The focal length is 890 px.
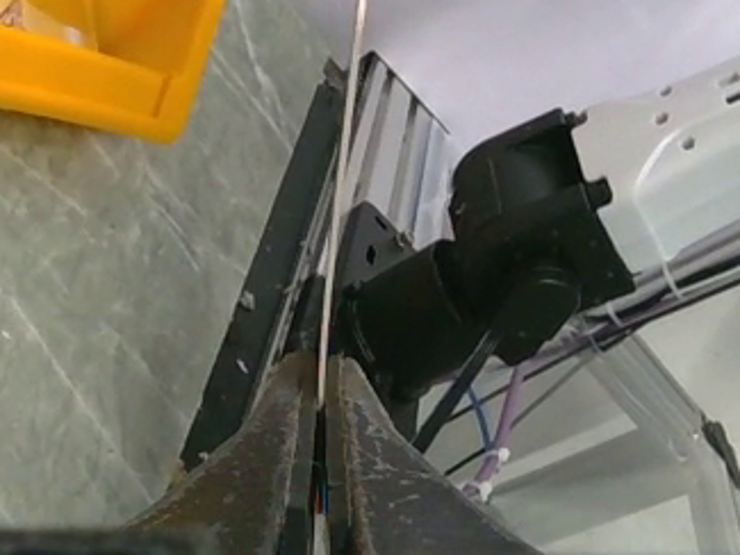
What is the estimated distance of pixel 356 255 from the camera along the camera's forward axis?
1.636ft

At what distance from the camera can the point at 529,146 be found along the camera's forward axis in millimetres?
404

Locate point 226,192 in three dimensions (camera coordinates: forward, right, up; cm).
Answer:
(44.6, -7.2, 4.3)

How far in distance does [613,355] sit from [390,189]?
33.6 cm

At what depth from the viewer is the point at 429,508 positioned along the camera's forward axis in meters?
0.09

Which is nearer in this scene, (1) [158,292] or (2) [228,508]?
(2) [228,508]

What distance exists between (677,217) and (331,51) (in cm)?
37.8

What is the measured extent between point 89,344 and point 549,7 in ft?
1.50

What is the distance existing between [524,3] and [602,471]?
0.54 meters

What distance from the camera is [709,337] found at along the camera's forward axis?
100.5 cm

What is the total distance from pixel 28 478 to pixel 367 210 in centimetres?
29.4

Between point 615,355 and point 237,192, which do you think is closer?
point 237,192

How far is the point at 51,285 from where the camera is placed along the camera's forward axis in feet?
1.07

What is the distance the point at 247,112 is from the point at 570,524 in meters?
0.70

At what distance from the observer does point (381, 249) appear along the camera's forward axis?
52.2 cm

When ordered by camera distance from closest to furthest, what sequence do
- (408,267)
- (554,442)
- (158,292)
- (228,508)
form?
(228,508), (158,292), (408,267), (554,442)

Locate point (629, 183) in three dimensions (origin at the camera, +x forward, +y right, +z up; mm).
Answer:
(364, 104, 38)

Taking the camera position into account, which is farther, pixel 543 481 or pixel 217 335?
pixel 543 481

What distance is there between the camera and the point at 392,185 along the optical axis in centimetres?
59.7

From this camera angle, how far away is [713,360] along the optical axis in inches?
40.22

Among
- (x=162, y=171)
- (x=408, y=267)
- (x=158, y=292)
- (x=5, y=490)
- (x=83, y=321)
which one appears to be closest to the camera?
(x=5, y=490)

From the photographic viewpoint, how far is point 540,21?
25.95 inches

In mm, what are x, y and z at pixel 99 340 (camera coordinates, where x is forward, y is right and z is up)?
(333, -102, -24)
